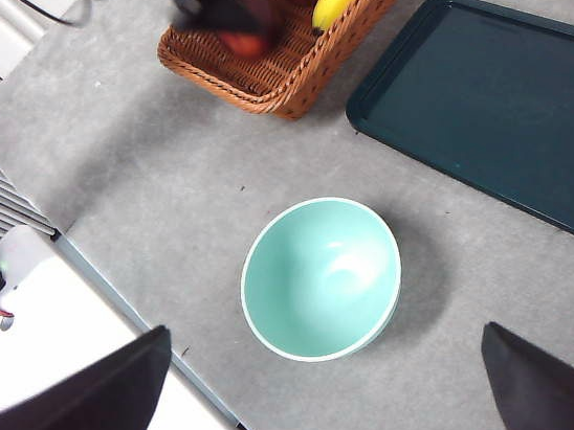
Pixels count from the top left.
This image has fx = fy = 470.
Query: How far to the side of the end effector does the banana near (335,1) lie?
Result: 0.8 centimetres right
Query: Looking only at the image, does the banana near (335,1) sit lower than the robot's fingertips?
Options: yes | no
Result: no
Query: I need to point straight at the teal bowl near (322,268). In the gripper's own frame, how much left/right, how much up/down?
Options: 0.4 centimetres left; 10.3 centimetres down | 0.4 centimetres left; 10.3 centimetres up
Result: 0.4 centimetres left; 10.3 centimetres down
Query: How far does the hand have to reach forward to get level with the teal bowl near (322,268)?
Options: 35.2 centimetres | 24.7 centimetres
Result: 24.7 centimetres
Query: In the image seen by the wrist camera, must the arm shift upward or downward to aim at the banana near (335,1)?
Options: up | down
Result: up
